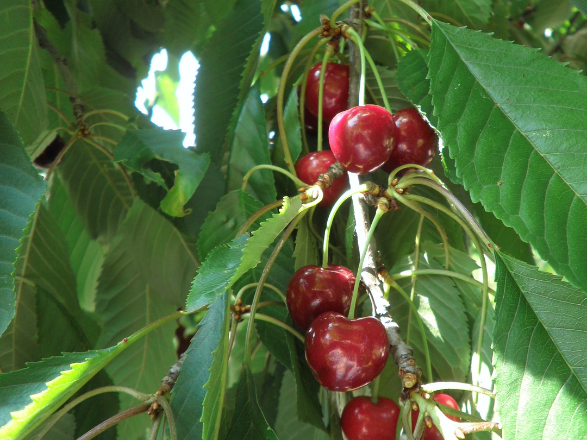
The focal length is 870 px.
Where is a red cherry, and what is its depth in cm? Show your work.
Pixel: (345, 350)
Opposite edges: (305, 349), (388, 352)
Span in the image = √((388 - 305)² + (352 - 349)²) = 83 px
Actual span ≈ 2.3 cm
Depth = focal length × actual span / span in the image = 870 × 2.3 / 83 = 24.1 cm
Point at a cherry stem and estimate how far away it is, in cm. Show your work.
Pixel: (282, 91)
Opposite edges: (286, 165), (307, 32)
Span in the image = √((307 - 286)² + (165 - 32)²) = 135 px
Actual span ≈ 4.4 cm
Depth = focal length × actual span / span in the image = 870 × 4.4 / 135 = 28.4 cm
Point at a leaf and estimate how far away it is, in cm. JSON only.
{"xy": [198, 383], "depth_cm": 24.4}
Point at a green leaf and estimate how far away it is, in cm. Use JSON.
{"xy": [216, 387], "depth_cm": 22.6}
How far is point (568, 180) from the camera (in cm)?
22.4
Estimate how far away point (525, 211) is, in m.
0.224
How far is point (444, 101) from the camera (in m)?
0.242
